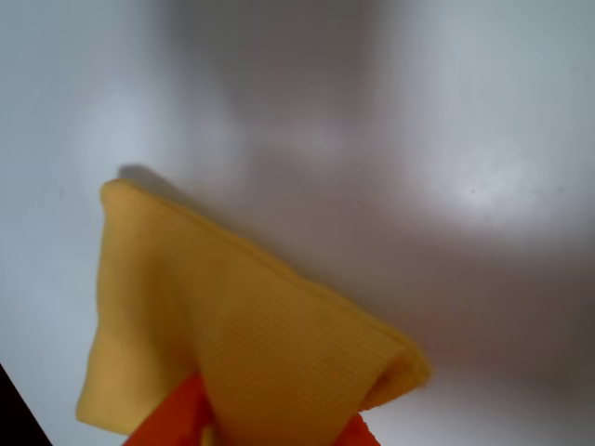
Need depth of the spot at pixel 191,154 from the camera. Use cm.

10.2 centimetres

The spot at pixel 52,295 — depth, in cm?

13.4 centimetres

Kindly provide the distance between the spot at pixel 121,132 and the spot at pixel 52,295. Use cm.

8.1 centimetres

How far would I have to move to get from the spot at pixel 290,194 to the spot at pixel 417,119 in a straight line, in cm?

4.2 centimetres

